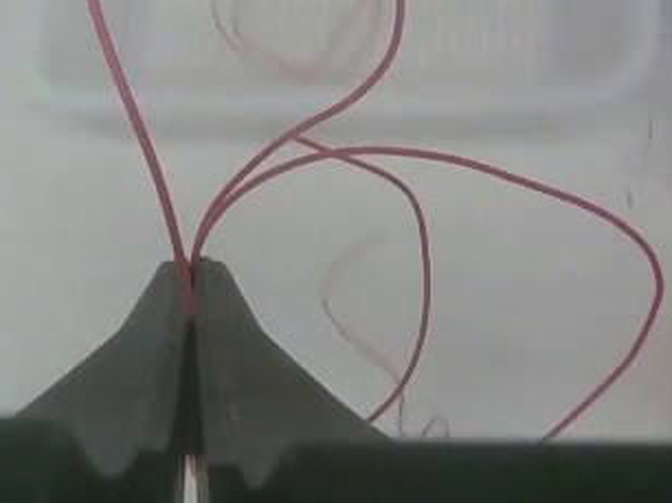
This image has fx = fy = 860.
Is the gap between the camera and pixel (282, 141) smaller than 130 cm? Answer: Yep.
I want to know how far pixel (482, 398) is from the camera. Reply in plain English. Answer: Looks like 52.6 cm.
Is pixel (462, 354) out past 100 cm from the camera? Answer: Nope.
